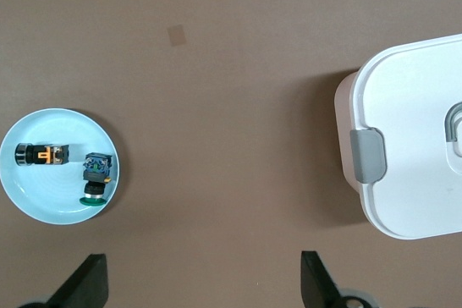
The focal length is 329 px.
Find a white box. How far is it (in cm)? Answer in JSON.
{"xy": [427, 148], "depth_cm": 38.5}
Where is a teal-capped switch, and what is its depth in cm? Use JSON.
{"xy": [96, 174], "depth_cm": 49.7}
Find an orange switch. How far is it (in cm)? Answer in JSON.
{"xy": [42, 155], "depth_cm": 48.0}
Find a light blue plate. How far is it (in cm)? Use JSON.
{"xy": [52, 200], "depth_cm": 53.2}
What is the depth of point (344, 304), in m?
0.106
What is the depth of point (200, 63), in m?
0.511
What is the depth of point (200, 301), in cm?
56.4
